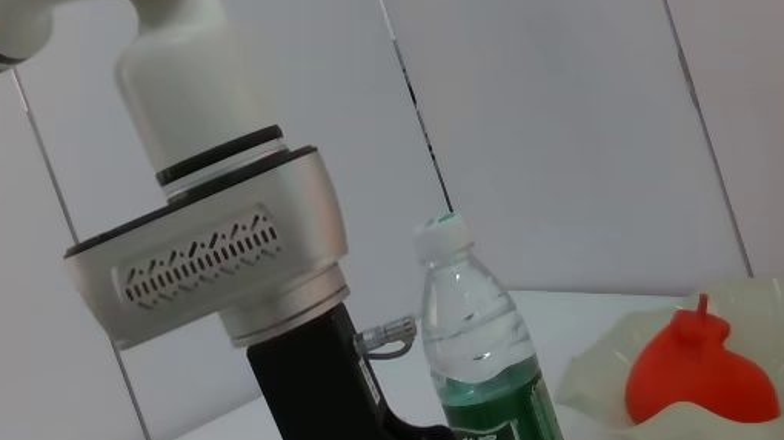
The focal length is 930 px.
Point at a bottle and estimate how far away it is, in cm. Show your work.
Pixel: (480, 351)
Edge pixels: (435, 386), (536, 353)
Size in the image = √((536 - 435)² + (386 - 353)²) = 106 px
Physical size ≈ 5.9 cm
Depth = focal length · physical size / size in the image = 930 · 5.9 / 106 = 51.8 cm
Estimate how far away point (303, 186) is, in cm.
38.3
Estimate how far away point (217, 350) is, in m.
0.962
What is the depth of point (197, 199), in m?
0.380
